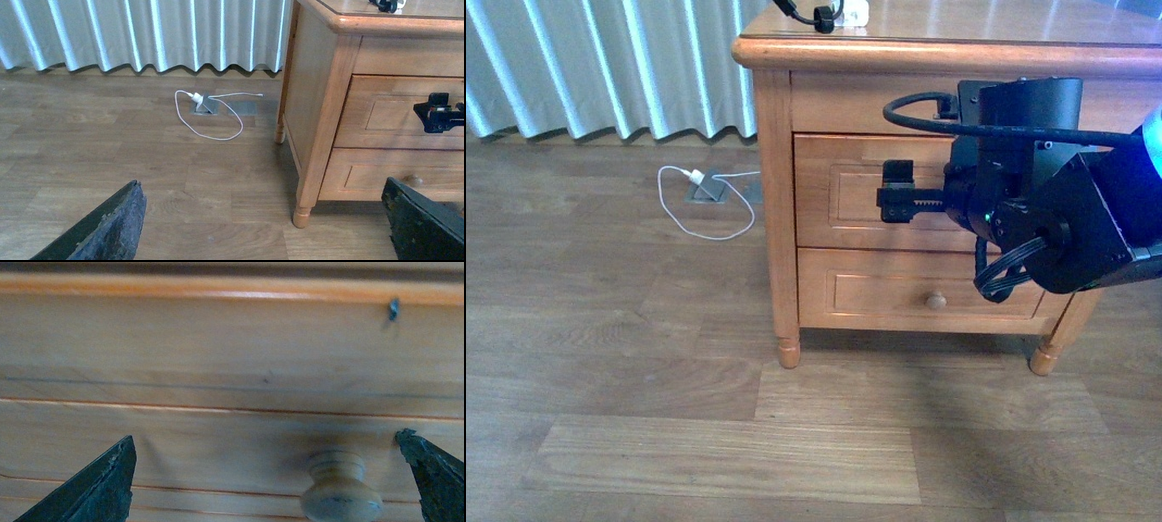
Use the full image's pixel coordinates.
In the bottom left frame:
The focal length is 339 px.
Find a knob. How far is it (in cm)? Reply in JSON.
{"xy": [341, 491], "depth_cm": 9.9}
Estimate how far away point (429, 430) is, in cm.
9.5
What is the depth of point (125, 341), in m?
0.07
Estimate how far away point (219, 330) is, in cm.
6.7
